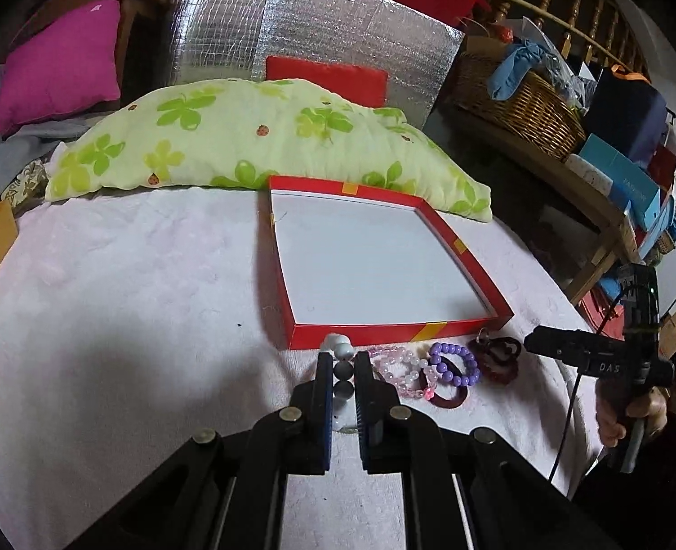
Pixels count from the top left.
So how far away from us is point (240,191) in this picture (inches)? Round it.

15 in

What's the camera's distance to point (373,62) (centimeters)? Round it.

76 cm

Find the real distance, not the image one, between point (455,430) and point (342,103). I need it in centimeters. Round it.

70 cm

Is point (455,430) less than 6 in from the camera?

No

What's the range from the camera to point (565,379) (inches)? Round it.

11 in

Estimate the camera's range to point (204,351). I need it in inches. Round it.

7 in

